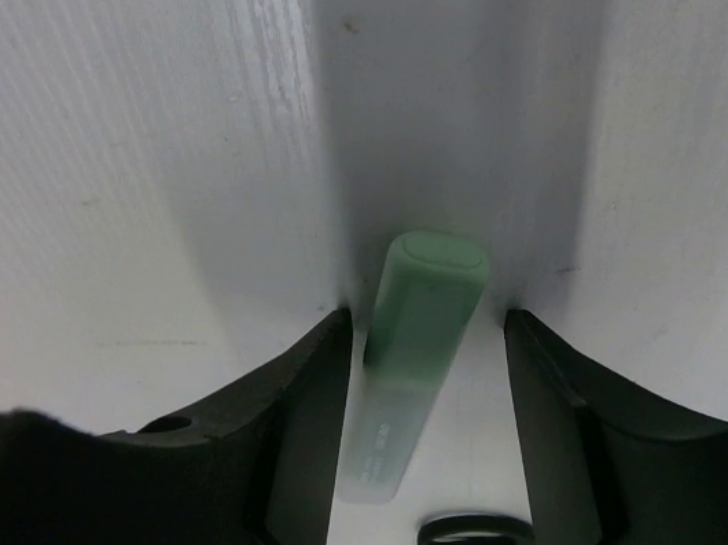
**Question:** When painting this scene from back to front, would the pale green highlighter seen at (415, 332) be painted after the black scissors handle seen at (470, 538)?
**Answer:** Yes.

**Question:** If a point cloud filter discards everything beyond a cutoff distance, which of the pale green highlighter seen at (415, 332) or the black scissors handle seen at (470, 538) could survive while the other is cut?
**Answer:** The pale green highlighter.

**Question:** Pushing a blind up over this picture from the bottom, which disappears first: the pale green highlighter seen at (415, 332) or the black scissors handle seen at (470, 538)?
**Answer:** The black scissors handle.

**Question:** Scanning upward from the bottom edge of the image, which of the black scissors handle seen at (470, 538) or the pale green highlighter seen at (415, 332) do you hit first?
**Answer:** The black scissors handle.

